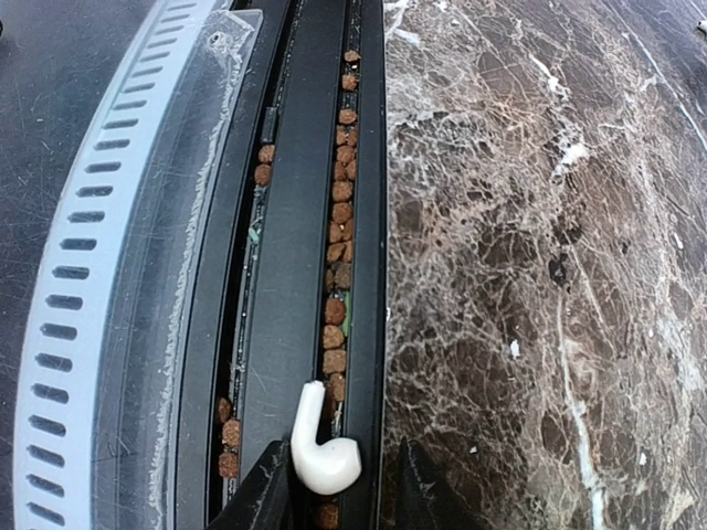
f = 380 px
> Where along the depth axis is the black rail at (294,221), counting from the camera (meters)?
I'd say 0.122 m.
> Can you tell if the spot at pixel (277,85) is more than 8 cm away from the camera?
Yes.
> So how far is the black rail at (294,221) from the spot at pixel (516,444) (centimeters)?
Approximately 10.0 cm.
